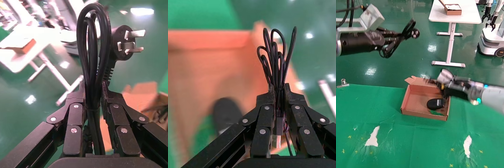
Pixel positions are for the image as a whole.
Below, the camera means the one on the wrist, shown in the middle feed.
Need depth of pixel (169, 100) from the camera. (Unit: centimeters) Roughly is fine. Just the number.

35

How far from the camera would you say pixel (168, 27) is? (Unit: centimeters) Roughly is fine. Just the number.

44

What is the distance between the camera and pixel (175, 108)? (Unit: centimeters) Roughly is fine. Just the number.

35

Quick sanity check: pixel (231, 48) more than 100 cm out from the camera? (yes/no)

no

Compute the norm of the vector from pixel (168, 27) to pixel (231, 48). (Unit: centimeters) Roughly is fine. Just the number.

17

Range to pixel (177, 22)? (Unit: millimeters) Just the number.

455

